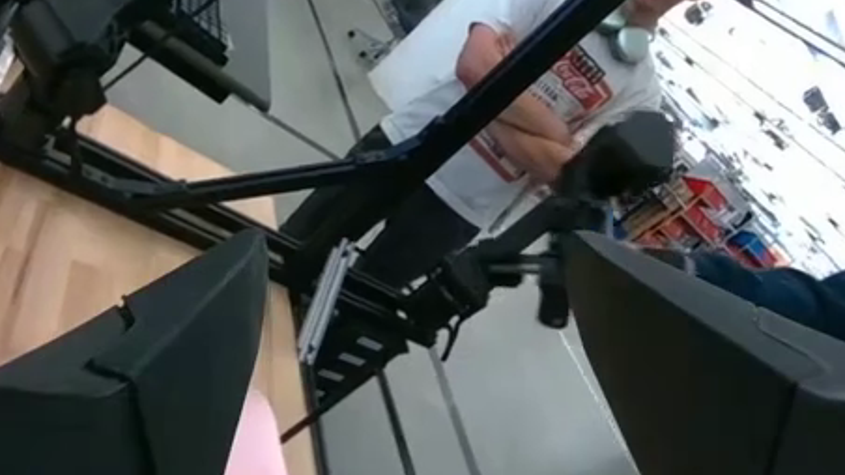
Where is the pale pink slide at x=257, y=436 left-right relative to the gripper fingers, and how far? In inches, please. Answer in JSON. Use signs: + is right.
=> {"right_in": -4}
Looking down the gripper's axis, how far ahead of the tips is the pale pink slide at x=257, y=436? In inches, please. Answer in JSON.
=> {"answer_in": 11}
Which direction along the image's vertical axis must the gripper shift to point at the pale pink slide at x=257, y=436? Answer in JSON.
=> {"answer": "down"}
